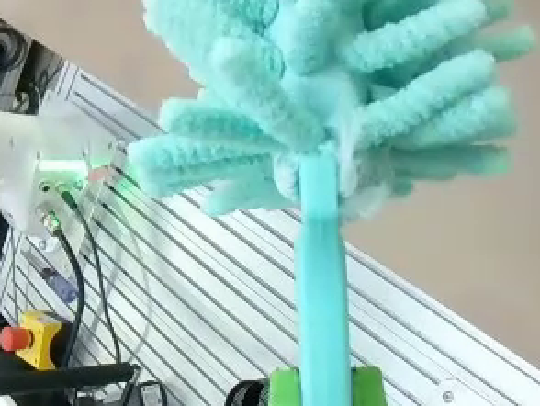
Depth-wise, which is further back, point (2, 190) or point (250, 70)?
Point (2, 190).
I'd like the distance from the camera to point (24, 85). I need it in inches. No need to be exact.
95 inches.
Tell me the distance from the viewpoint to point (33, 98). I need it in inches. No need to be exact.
97 inches.
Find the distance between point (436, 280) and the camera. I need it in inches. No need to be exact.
19 inches.
